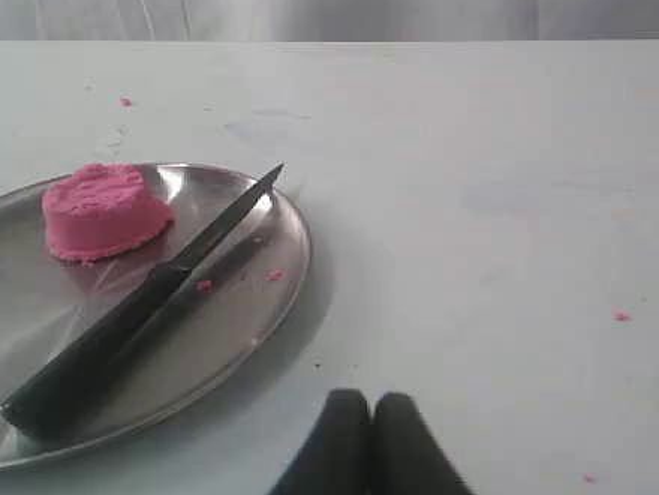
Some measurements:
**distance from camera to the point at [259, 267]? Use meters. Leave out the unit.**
0.44

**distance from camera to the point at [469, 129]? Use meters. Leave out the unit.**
0.56

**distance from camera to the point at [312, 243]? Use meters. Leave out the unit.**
0.45

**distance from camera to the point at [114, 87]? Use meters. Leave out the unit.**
0.74

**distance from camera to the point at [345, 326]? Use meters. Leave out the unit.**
0.39

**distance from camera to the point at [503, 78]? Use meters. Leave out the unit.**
0.63

